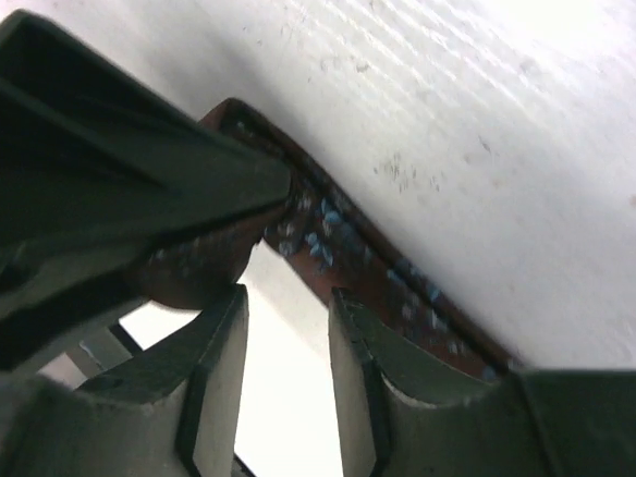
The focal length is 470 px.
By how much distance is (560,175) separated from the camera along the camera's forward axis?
0.365 ft

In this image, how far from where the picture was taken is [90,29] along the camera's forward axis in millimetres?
184

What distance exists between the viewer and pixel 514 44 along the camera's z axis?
4.07 inches

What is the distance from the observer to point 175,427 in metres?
0.064

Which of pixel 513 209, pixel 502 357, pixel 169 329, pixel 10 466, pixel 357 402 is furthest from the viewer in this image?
pixel 169 329

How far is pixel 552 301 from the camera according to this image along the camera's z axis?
12.8 centimetres

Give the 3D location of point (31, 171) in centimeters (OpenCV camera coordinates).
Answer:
(-6.7, -1.6, 10.6)

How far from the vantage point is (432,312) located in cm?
14.8

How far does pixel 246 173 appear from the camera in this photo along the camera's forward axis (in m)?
0.133

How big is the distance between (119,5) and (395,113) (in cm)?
11.4

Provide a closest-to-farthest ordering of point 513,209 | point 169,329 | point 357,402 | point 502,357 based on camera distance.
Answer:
point 357,402 → point 513,209 → point 502,357 → point 169,329

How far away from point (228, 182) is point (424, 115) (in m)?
0.055

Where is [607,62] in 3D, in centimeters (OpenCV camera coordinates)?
(5.7, -3.5, 9.6)

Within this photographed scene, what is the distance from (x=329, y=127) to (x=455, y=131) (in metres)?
0.039

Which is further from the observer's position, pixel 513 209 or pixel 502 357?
pixel 502 357

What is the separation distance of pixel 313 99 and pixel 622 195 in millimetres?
83

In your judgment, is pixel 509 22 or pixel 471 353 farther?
pixel 471 353

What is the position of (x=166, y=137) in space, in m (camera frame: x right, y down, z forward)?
(-0.042, -0.028, 0.129)

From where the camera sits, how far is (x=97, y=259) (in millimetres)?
103

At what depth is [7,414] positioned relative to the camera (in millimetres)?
32

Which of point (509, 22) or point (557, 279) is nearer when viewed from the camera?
point (509, 22)

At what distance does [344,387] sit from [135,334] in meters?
0.246

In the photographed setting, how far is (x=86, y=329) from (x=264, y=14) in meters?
0.102
